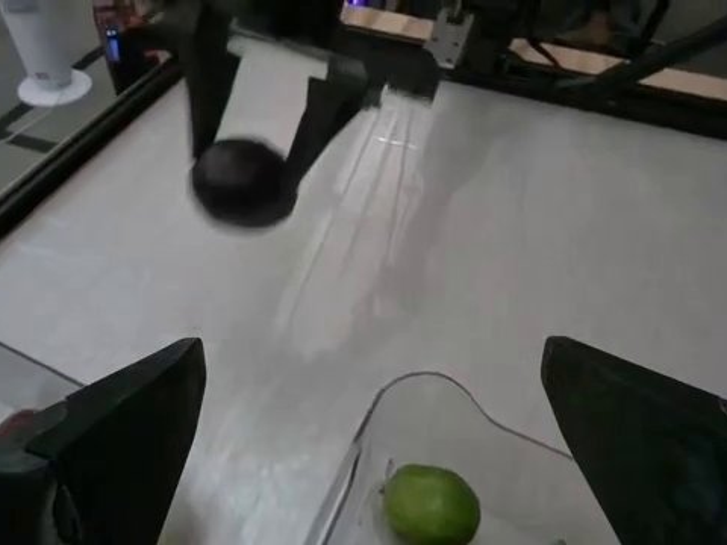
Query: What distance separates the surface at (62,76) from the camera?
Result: It's about 196.9 centimeters away.
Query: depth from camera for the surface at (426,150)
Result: 55.9 centimeters.
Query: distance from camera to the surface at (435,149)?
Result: Depth: 56.3 centimeters.
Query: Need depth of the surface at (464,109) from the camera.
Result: About 62.7 centimeters from the camera.
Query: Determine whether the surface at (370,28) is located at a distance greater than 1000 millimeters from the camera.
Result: no
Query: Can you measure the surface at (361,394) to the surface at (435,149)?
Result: Estimated: 32.0 centimeters.
